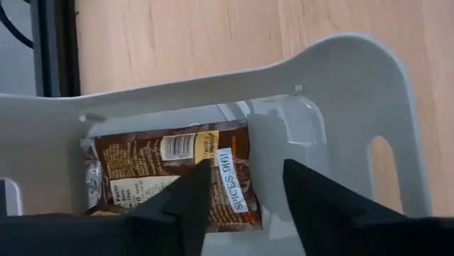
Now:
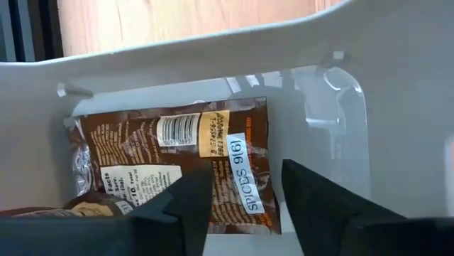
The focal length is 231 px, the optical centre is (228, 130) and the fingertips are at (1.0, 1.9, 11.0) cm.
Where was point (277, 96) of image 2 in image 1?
[255, 118]
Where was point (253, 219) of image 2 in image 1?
[239, 218]
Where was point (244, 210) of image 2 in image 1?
[232, 209]
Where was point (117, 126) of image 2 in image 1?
[126, 145]
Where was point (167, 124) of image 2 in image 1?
[168, 142]
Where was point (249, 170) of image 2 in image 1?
[235, 176]
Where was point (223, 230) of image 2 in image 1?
[215, 229]
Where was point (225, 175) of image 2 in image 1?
[216, 181]
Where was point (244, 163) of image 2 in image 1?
[231, 171]
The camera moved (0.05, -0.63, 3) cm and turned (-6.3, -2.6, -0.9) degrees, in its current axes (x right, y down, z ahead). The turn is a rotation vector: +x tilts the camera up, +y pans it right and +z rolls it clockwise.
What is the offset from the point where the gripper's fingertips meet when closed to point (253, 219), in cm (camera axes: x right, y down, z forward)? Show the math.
Match in image 1: (239, 218)
Lens distortion: small
Corrected for the turn = (239, 218) rotated by (6.3, 2.6, 0.9) degrees = (248, 190)
Parallax in y = 190 - 219 = -29 px
Pixels from centre = 190 - 130 = 60 px
Depth = (focal length × move down - pixels from centre × move ahead) / parallax = (231 × (-0.63) - 60 × 3) / (-29) = (-145.53 - 180) / (-29) = -325.53 / (-29) = 11.2 cm
Right of the camera = (x - centre x) × depth / focal length = (253 - 228) × 11.2 / 231 = 1.2 cm
Down from the camera = (y - centre y) × depth / focal length = (219 - 130) × 11.2 / 231 = 4.3 cm
From the fingertips = (right, down, depth) - fingertips = (1.2, 4.3, 11.2) - (1.0, 1.9, 11.0) = (0.2, 2.4, 0.2) cm
Between the fingers? no
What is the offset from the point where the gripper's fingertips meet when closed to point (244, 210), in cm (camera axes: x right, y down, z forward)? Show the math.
Match in image 1: (232, 209)
Lens distortion: small
Corrected for the turn = (232, 209) rotated by (6.3, 2.6, 0.9) degrees = (241, 182)
Parallax in y = 182 - 210 = -28 px
Pixels from centre = 182 - 130 = 52 px
Depth = (focal length × move down - pixels from centre × move ahead) / parallax = (231 × (-0.63) - 52 × 3) / (-28) = (-145.53 - 156) / (-28) = -301.53 / (-28) = 10.8 cm
Right of the camera = (x - centre x) × depth / focal length = (244 - 228) × 10.8 / 231 = 0.7 cm
Down from the camera = (y - centre y) × depth / focal length = (210 - 130) × 10.8 / 231 = 3.7 cm
From the fingertips = (right, down, depth) - fingertips = (0.7, 3.7, 10.8) - (1.0, 1.9, 11.0) = (-0.3, 1.8, -0.2) cm
Between the fingers? maybe
